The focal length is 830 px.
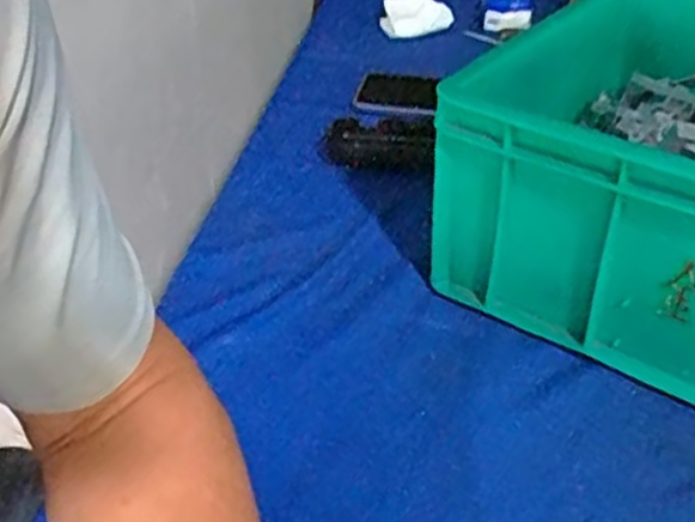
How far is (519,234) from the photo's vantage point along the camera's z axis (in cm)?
49.3

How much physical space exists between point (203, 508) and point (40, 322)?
0.103 meters

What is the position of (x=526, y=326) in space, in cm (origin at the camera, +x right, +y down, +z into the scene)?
(11.2, 4.1, 51.9)

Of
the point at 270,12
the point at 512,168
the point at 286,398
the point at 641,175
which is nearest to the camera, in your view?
the point at 641,175

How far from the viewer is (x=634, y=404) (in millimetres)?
477

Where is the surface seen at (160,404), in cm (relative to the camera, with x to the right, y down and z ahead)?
(-8.3, 6.4, 37.0)

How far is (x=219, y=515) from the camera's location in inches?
13.49

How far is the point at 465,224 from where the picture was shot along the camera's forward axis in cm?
51.3

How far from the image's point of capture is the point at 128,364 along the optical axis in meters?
0.357

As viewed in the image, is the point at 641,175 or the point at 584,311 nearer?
the point at 641,175

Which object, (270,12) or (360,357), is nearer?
(360,357)

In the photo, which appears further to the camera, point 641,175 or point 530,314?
point 530,314

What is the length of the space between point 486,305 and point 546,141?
12.7 centimetres

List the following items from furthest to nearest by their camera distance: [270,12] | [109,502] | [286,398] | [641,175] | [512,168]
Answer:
1. [270,12]
2. [286,398]
3. [512,168]
4. [641,175]
5. [109,502]

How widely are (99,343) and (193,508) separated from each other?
78 millimetres

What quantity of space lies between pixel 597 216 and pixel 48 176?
29.1 centimetres

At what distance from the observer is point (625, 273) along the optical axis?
1.509 feet

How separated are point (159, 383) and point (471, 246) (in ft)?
0.740

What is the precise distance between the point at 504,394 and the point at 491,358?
28 mm

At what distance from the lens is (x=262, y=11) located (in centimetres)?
142.6

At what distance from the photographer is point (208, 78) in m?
1.367

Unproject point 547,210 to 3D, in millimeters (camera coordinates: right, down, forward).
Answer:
(113, -29, 473)

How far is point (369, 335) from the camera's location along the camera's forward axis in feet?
1.864
